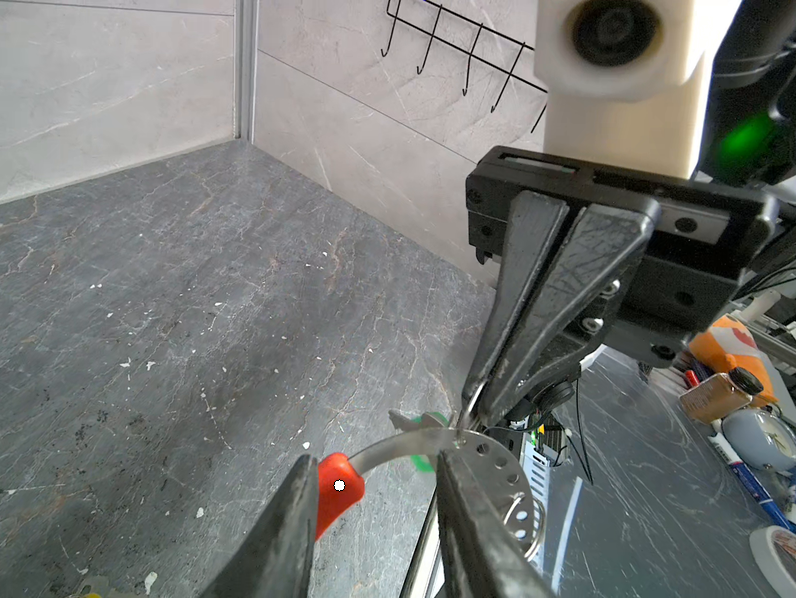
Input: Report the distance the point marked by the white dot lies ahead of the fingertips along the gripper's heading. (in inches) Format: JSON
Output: {"answer_in": 0.2}
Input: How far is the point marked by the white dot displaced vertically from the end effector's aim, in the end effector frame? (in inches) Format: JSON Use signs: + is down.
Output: {"down_in": 0.4}
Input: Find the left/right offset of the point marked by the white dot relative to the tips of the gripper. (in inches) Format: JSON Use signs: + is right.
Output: {"right_in": -0.5}
